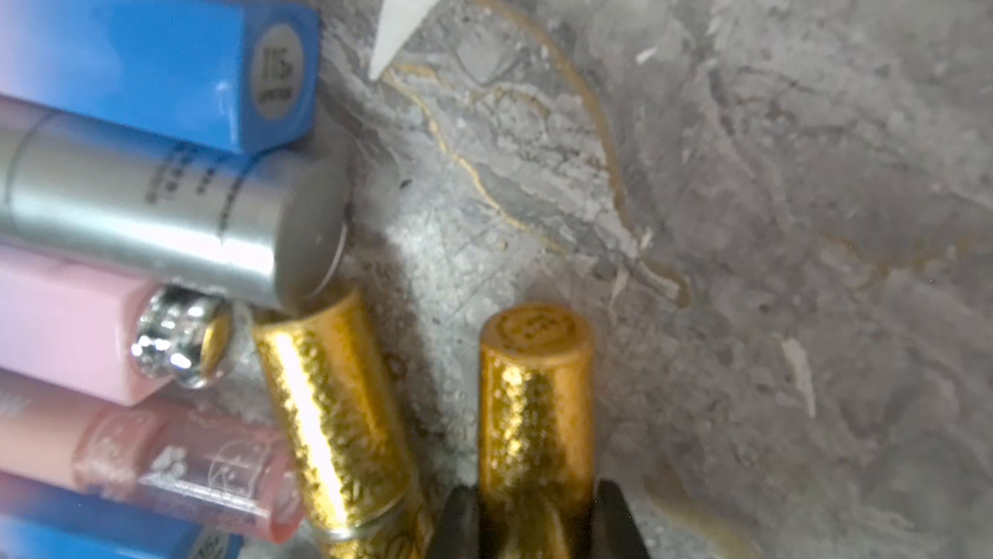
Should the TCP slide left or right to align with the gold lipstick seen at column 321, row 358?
Left
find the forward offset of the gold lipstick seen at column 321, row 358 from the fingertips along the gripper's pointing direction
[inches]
0.2 inches
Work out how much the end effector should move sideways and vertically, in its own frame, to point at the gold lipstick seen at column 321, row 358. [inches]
Left 1.4 inches, up 1.1 inches
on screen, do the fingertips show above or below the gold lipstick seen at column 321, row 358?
Below
